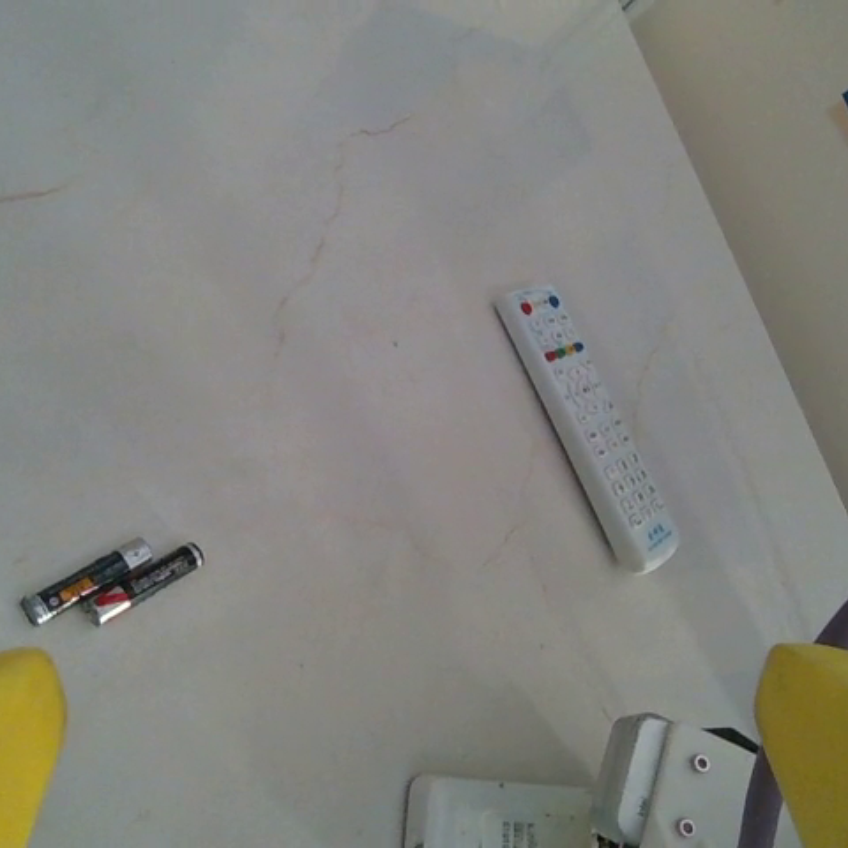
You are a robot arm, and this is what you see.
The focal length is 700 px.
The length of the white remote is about 17.9 cm.
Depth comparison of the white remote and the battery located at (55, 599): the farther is the white remote.
